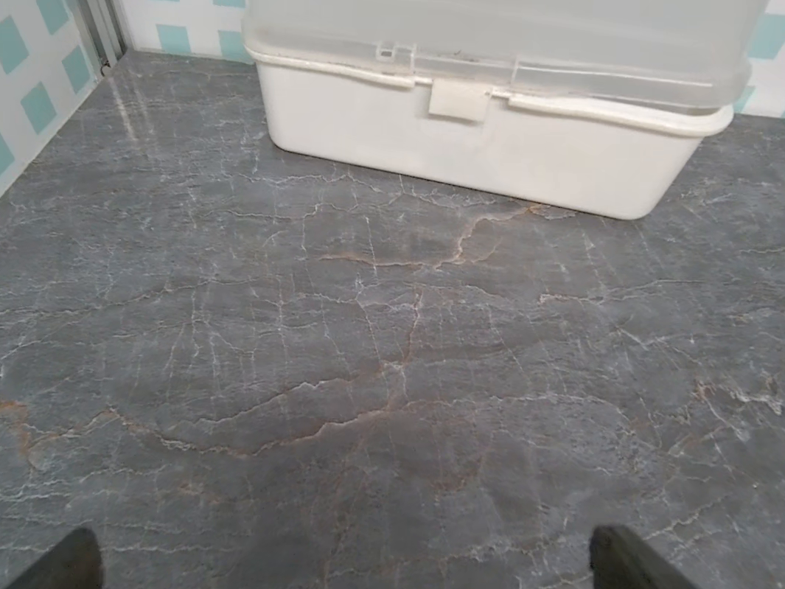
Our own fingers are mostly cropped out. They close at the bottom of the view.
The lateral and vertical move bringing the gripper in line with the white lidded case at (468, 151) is 0.08 m right and 0.02 m up.
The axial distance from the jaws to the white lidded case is 0.23 m.
